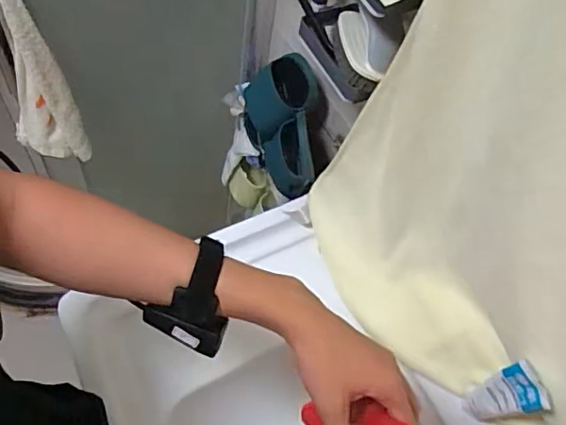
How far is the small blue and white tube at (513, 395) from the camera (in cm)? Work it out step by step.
Endpoints: (464, 405), (548, 393)
True size ≈ 9.3 cm
Size in the image = √((548 - 464)² + (405 - 393)²) = 85 px
Focal length ≈ 550 px
Depth = focal length · true size / size in the image = 550 · 9.3 / 85 = 60.2 cm
